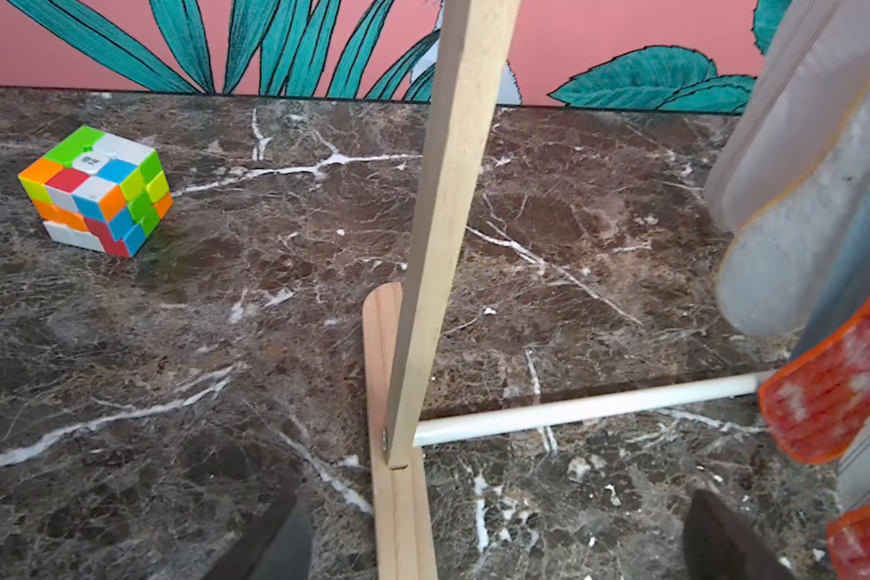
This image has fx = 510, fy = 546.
**Question:** How far left or right should I steer the arm to line up with the colour cube at pixel <97, 187>, in inches? Positive means right.
**Answer:** -9.9

**Question:** how far in front of the tool tip is the colour cube at pixel <97, 187>, along the approach
Answer in inches.
**Answer:** 9.5

